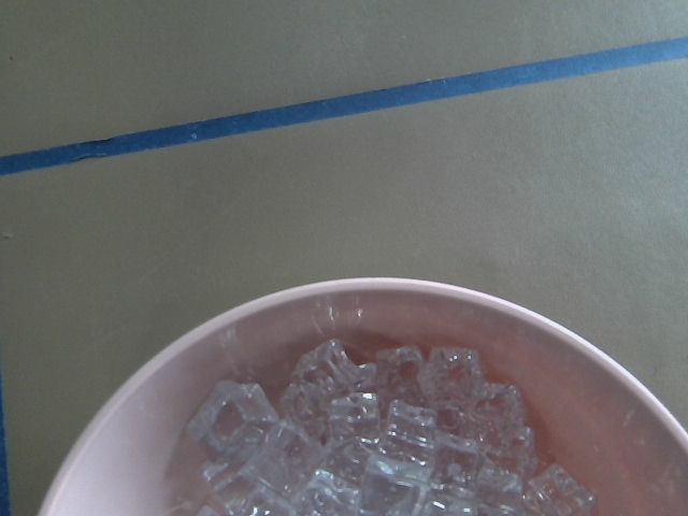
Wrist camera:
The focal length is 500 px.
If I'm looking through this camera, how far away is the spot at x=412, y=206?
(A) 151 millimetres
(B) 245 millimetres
B
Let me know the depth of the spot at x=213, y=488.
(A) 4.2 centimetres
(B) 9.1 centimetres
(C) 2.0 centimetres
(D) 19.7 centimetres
D
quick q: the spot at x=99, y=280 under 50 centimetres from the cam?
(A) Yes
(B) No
A
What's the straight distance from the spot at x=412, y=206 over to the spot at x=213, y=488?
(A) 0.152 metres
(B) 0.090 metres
A
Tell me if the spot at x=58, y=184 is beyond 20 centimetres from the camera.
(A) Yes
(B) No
A
